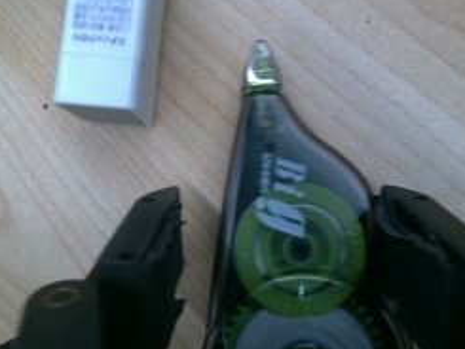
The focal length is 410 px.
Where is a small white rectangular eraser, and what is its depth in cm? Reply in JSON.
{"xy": [112, 31], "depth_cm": 9.4}
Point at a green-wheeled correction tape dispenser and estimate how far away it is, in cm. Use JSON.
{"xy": [298, 274], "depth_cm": 8.3}
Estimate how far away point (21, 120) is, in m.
0.113
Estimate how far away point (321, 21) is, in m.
0.115
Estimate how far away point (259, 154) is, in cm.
8.8
